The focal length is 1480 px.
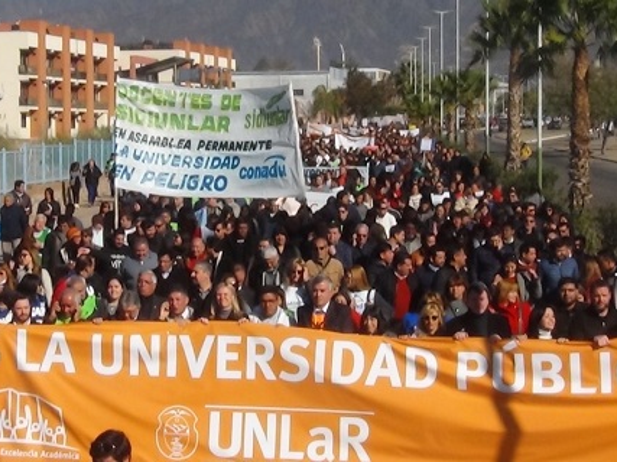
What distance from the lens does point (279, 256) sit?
13.3 metres

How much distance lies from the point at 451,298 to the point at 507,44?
37.7 m

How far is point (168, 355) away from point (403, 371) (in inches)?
54.3

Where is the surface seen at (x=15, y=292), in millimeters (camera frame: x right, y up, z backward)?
(-2103, -440, -10601)

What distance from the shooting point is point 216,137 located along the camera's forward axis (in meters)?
14.1

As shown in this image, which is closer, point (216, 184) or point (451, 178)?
point (216, 184)

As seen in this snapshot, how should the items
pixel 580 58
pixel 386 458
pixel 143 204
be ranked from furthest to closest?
1. pixel 580 58
2. pixel 143 204
3. pixel 386 458

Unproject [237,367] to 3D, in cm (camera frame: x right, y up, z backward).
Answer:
(-41, -80, -865)

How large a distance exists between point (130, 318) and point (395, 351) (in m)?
2.31

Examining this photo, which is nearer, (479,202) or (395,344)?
(395,344)

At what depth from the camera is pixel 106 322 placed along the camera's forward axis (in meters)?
8.85

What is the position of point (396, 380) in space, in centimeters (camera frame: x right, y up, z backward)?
(50, -86, -852)

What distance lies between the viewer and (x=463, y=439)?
8.41 meters

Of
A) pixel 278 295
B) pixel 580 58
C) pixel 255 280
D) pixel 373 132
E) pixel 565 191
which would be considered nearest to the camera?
pixel 278 295

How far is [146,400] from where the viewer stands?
8660 mm

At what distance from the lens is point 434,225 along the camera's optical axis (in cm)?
1677

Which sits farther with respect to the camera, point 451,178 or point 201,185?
point 451,178

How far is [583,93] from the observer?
29340 mm

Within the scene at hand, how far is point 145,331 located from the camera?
8.76 metres

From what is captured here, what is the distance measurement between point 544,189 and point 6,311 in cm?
2276

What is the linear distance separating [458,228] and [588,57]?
1467 cm

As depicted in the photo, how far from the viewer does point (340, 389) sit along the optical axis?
8.54 metres

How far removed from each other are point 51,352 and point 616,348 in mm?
3287
